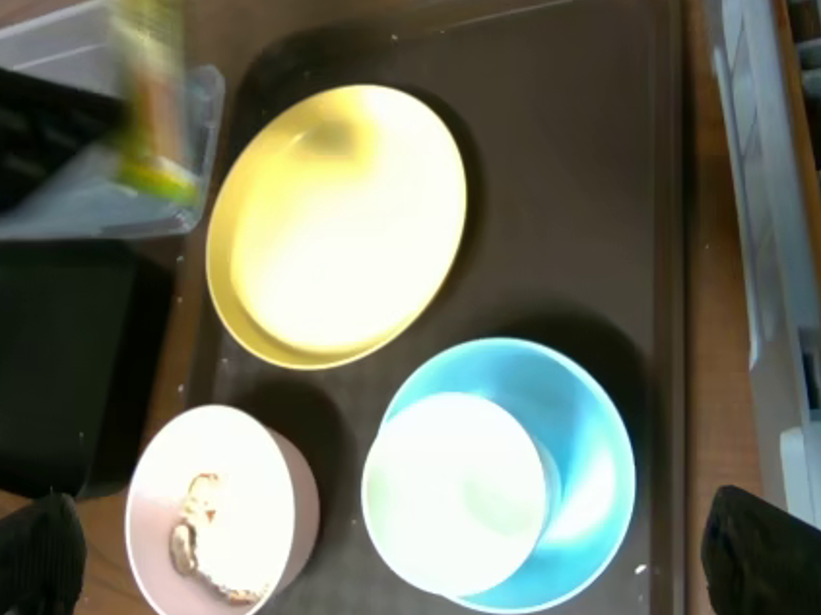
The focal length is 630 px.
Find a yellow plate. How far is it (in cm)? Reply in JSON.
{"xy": [336, 224], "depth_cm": 40.7}
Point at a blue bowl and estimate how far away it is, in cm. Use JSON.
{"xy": [505, 369], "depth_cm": 31.2}
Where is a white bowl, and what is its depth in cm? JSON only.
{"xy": [216, 441], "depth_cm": 37.8}
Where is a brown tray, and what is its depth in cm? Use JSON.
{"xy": [538, 57], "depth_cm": 37.2}
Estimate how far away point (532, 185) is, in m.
0.354
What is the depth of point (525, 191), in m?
0.355
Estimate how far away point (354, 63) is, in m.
0.435
